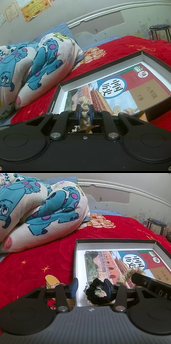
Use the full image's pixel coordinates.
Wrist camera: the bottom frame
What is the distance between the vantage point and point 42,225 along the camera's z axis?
32.1cm

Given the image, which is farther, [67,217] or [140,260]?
[67,217]

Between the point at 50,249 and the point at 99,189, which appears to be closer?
the point at 50,249

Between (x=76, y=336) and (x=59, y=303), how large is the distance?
3.4 cm

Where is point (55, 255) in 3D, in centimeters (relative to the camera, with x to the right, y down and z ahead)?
(-9.6, -0.9, 30.3)

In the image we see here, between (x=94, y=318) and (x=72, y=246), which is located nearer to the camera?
(x=94, y=318)

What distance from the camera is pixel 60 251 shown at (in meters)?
0.318

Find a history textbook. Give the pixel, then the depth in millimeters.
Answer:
(119, 263), 267 millimeters

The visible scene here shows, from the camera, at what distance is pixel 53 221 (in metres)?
0.332

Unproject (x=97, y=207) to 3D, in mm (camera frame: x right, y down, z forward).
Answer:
(142, -639, 1096)

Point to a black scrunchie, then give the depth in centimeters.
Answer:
(94, 295), 14.9 centimeters

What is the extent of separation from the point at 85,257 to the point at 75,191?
0.998 feet

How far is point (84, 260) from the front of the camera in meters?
0.279

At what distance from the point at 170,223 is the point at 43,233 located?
2.528 m

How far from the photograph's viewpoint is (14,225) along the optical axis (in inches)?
11.40

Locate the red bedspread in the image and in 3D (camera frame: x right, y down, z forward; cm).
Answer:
[34,258], at (-16.7, 0.1, 28.6)

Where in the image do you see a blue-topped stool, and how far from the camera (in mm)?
(156, 223), 955 mm

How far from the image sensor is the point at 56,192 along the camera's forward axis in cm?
33.1

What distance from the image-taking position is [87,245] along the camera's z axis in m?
0.316

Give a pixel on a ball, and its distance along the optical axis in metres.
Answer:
(170, 237), 1.505 metres

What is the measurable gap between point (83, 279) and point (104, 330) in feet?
0.615

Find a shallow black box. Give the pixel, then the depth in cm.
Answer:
[117,240], 31.8 cm

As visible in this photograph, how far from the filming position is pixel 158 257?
286mm
